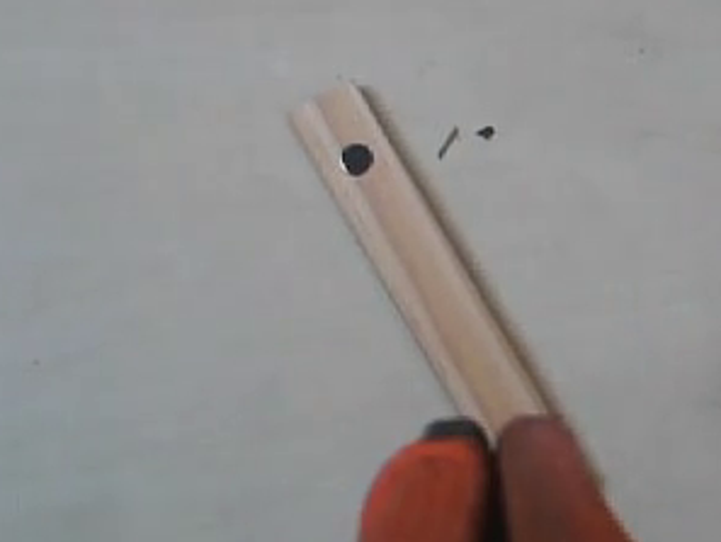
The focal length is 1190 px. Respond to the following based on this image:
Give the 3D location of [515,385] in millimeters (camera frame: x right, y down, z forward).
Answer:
(36, 26, 276)

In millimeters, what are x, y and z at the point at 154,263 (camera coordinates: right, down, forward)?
(-47, -2, 280)

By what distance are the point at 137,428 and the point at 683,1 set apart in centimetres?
16.9

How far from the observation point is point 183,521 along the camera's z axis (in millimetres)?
273

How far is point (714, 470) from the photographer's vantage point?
0.282 metres

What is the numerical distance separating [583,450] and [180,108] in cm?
12.4

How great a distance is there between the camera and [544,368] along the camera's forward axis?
11.13 inches

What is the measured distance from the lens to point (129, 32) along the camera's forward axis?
0.940ft

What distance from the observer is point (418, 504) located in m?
0.097

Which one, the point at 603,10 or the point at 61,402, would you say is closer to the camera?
the point at 61,402

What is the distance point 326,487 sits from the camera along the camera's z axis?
0.276 metres

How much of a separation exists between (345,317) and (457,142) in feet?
0.165

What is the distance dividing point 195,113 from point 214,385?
2.50 inches

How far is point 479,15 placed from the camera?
0.293 metres

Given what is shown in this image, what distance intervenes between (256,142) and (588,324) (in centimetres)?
9.1

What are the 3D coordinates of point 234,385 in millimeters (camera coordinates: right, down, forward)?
(-28, 26, 277)

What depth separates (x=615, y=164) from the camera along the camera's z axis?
29.1cm

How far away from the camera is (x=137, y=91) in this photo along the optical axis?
28.5cm

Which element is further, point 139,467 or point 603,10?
point 603,10

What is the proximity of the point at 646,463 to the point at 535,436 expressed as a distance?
18.1cm
